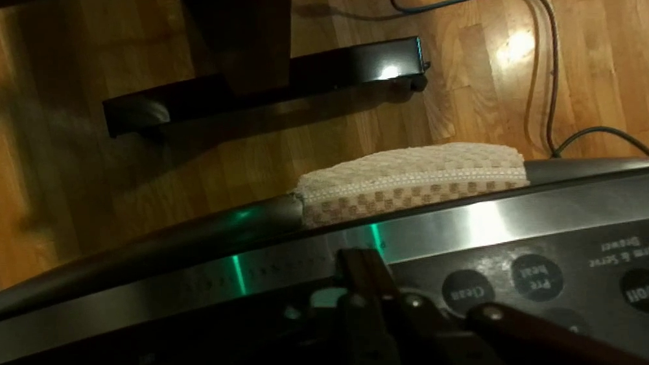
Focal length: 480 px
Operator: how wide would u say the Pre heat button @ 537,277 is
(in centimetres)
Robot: 1.8 centimetres
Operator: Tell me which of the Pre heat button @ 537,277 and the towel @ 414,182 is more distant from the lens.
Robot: the towel
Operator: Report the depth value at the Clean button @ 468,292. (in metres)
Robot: 0.176 metres
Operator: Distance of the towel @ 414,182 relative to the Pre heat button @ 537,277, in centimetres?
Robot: 15.7 centimetres
